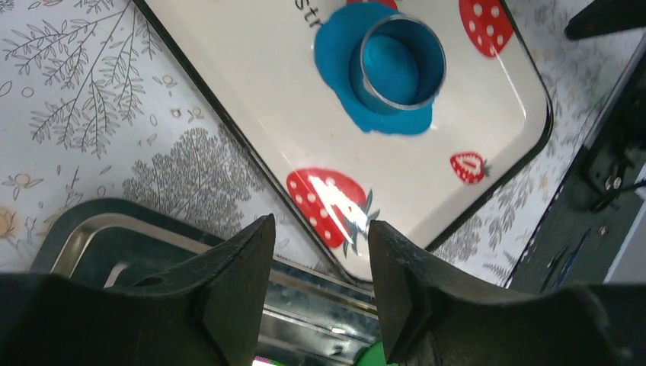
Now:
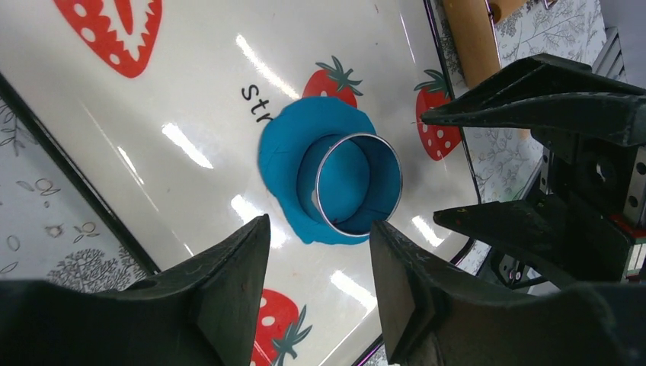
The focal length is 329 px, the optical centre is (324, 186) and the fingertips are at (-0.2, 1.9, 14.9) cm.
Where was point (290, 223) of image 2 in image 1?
[348, 113]
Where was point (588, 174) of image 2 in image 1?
out of view
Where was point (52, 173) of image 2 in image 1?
[172, 70]
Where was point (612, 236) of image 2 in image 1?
out of view
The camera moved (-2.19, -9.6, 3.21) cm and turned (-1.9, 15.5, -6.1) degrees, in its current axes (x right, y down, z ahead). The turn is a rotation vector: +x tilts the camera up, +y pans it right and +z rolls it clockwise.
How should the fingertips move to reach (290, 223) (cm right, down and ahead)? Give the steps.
In image 1: (348, 113)
Lens distortion: small
Corrected for the turn = (348, 113) rotated by (1.9, -15.5, 6.1) degrees = (267, 99)
Shift in y = 99 − 223 = -124 px
Pixels from centre = 99 − 186 = -87 px
Depth = (focal length × move down − pixels from centre × move ahead) / shift = (329 × (-9.6) − (-87) × 3.21) / (-124) = (-3158.4 − (-279.27)) / (-124) = -2879.13 / (-124) = 23.2 cm
Right of the camera = (x − centre x) × depth / focal length = (290 − 324) × 23.2 / 329 = -2.4 cm
Down from the camera = (y − centre y) × depth / focal length = (223 − 186) × 23.2 / 329 = 2.6 cm
Offset = (right, down, depth) − fingertips = (-2.4, 2.6, 23.2) − (-0.2, 1.9, 14.9) = (-2.2, 0.7, 8.3) cm
If I closed now, would that point be between the fingertips? no
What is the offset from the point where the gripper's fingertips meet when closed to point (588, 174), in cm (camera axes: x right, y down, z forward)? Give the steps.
In image 1: out of view, so can't triangulate
Depth ≈ 20.1 cm
Right of the camera ≈ 16.4 cm
Down from the camera ≈ -0.8 cm
Offset = (right, down, depth) − fingertips = (16.4, -0.8, 20.1) − (-0.2, 1.9, 14.9) = (16.6, -2.7, 5.2) cm
If I closed now, would that point be between the fingertips? no
